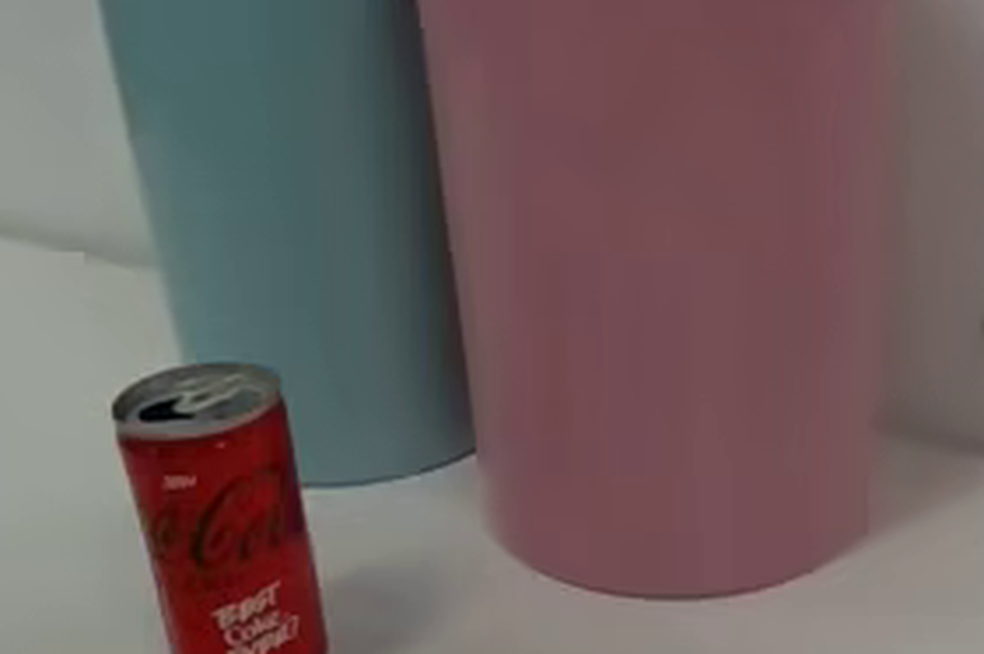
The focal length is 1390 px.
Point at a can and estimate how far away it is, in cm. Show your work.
Position in the image: (218, 536)
Edges: (147, 550), (306, 520)
Size in the image = sqrt((306 - 147)**2 + (550 - 520)**2) = 162 px
Real size ~ 4.9 cm
Distance from the camera = focal length * real size / size in the image = 1390 * 4.9 / 162 = 42.0 cm
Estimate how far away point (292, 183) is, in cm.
51.6
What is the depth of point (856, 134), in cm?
42.5
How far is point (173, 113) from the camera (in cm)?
51.6
